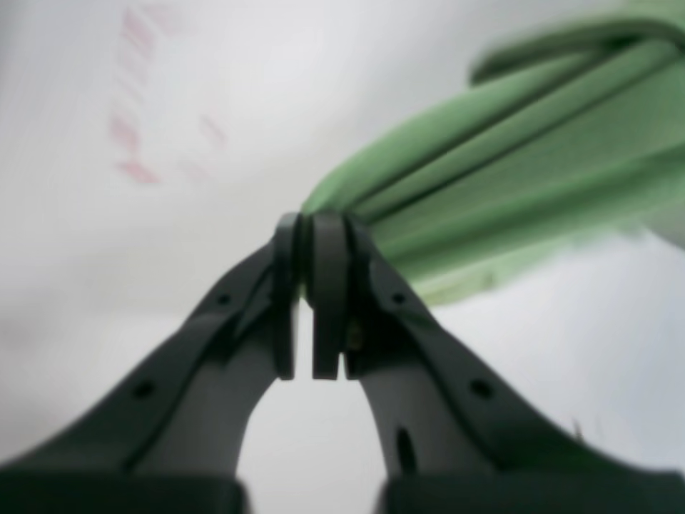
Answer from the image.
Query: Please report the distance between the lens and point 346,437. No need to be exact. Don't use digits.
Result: twenty centimetres
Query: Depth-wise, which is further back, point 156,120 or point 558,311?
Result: point 156,120
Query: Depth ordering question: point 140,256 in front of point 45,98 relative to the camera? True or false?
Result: true
